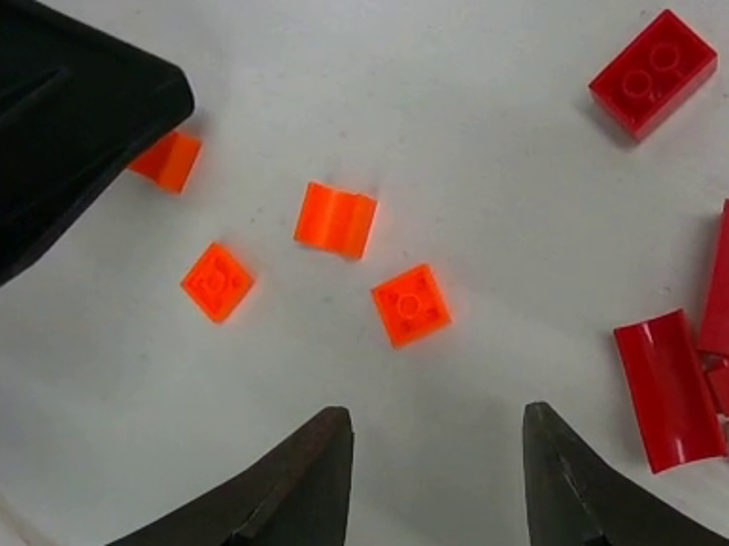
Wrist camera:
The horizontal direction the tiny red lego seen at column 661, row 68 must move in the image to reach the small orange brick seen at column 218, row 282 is left.
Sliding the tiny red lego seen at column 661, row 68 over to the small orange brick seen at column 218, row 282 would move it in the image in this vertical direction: down.
